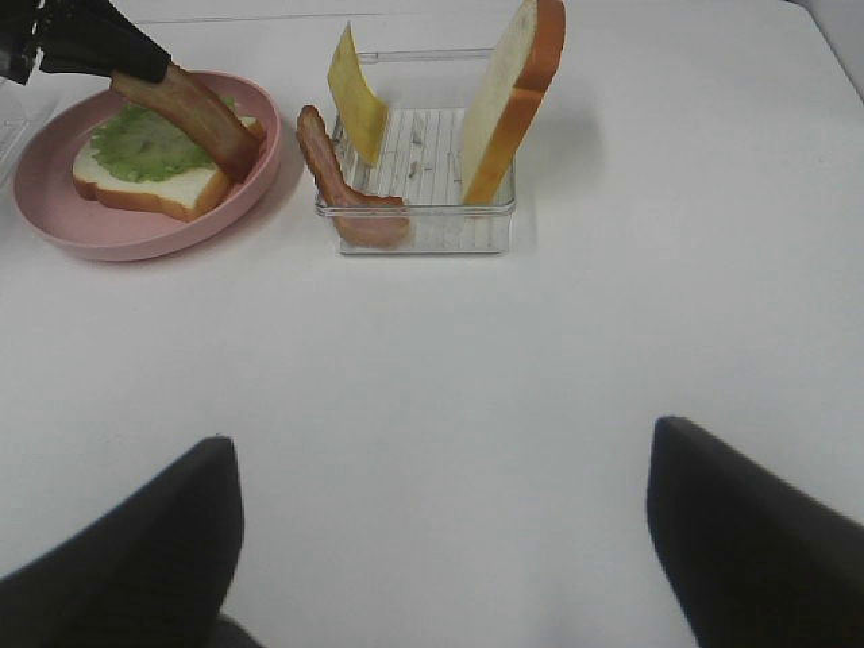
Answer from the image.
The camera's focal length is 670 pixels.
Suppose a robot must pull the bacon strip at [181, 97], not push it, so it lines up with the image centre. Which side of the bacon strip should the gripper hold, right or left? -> right
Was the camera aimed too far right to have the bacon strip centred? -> yes
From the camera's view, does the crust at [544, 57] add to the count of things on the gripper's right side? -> yes
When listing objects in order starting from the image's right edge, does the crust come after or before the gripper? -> before
